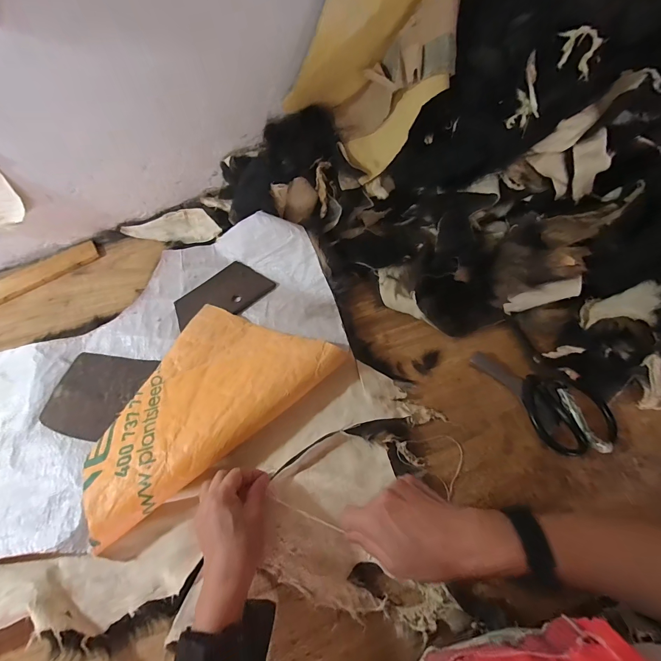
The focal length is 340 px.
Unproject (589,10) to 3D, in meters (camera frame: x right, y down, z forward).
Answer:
(0.329, -0.406, 0.431)

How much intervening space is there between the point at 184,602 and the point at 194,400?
23.0 centimetres

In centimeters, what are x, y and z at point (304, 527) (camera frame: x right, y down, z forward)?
(-3.1, 24.0, 41.4)

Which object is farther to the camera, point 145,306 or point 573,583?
point 145,306

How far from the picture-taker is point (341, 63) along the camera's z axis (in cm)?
52.6

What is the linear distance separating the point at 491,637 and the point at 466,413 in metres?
0.245

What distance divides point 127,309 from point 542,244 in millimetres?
673

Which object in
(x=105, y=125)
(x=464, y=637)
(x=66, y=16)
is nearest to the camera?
(x=464, y=637)

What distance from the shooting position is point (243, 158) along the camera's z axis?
1.955ft

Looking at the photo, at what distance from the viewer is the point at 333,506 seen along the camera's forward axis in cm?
42.3

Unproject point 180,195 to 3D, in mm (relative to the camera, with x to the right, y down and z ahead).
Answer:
(-293, -262, 661)

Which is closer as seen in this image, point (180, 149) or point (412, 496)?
point (412, 496)

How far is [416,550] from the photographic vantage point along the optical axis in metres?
0.303

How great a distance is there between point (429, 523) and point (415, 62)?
0.571 metres

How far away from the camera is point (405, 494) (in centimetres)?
33.7

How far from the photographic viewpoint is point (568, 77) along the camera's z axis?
428 millimetres

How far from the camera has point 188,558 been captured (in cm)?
40.4

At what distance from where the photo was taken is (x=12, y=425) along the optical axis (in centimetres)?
48.5

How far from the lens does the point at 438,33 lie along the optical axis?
1.492 feet

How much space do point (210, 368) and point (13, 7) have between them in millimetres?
487

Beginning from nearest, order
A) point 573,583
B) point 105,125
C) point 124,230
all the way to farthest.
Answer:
point 573,583
point 105,125
point 124,230

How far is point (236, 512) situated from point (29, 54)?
615 millimetres

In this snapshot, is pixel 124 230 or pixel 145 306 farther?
pixel 124 230
